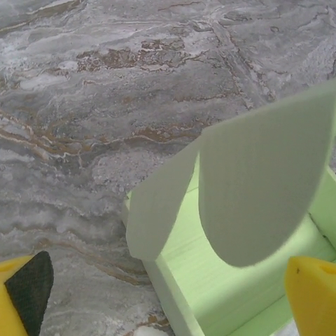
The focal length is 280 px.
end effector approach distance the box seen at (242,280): 2.9in
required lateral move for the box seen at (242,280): right
